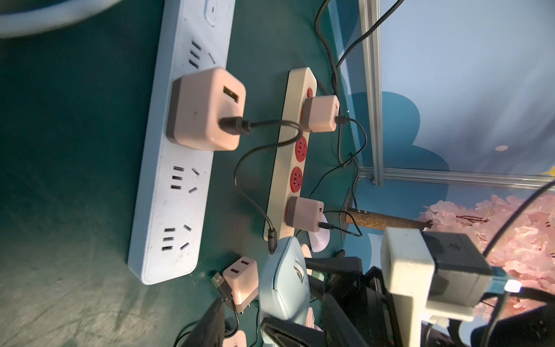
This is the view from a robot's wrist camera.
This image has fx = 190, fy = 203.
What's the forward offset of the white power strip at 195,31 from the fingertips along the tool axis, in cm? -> approx. 10.6 cm
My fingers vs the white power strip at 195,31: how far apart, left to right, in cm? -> 5.5 cm to the left
